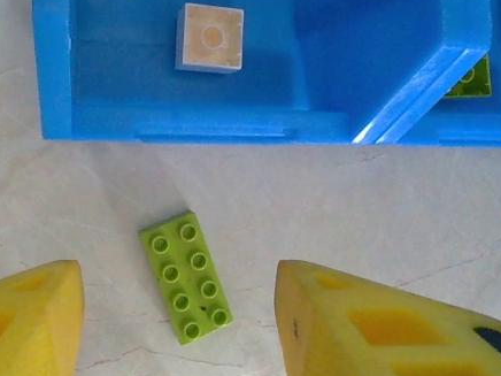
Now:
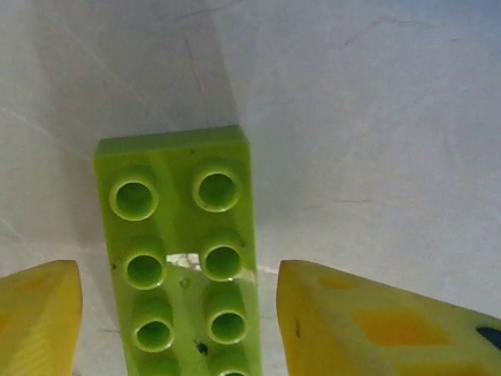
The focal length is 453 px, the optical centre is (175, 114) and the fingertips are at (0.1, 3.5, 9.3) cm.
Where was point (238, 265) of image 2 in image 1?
[205, 261]
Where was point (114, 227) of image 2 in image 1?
[155, 258]
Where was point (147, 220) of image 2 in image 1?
[167, 251]
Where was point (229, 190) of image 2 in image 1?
[193, 231]
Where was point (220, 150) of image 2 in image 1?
[185, 218]
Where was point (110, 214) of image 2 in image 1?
[153, 253]
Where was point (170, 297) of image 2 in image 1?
[184, 284]
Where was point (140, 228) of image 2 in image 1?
[165, 256]
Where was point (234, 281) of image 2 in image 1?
[205, 268]
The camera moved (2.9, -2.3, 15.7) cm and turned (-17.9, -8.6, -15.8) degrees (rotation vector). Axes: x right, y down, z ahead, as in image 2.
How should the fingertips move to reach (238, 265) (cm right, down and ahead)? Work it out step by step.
Same point in image 1: (205, 261)
Lens distortion: small
Without the rotation = (205, 261) rotated by (17.9, 8.6, 15.8) degrees = (250, 129)
Parallax in y = 129 − 265 = -136 px
Pixels from centre = 129 − 114 = 15 px
Depth = (focal length × move down − pixels from centre × move ahead) / parallax = (453 × (-2.3) − 15 × 15.7) / (-136) = (-1041.9 − 235.5) / (-136) = -1277.4 / (-136) = 9.4 cm
Right of the camera = (x − centre x) × depth / focal length = (238 − 175) × 9.4 / 453 = 1.3 cm
Down from the camera = (y − centre y) × depth / focal length = (265 − 114) × 9.4 / 453 = 3.1 cm
From the fingertips = (right, down, depth) − fingertips = (1.3, 3.1, 9.4) − (0.1, 3.5, 9.3) = (1.2, -0.4, 0.1) cm
Would the fingertips close on that exact spot? yes
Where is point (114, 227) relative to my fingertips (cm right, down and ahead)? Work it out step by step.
Same point in image 1: (155, 258)
Lens distortion: small
Without the rotation = (155, 258) rotated by (17.9, 8.6, 15.8) degrees = (204, 112)
Parallax in y = 112 − 227 = -115 px
Pixels from centre = 112 − 114 = -2 px
Depth = (focal length × move down − pixels from centre × move ahead) / parallax = (453 × (-2.3) − (-2) × 15.7) / (-115) = (-1041.9 − (-31.4)) / (-115) = -1010.5 / (-115) = 8.8 cm
Right of the camera = (x − centre x) × depth / focal length = (114 − 175) × 8.8 / 453 = -1.2 cm
Down from the camera = (y − centre y) × depth / focal length = (227 − 114) × 8.8 / 453 = 2.2 cm
From the fingertips = (right, down, depth) − fingertips = (-1.2, 2.2, 8.8) − (0.1, 3.5, 9.3) = (-1.3, -1.3, -0.5) cm
Would the fingertips close on that exact spot? maybe
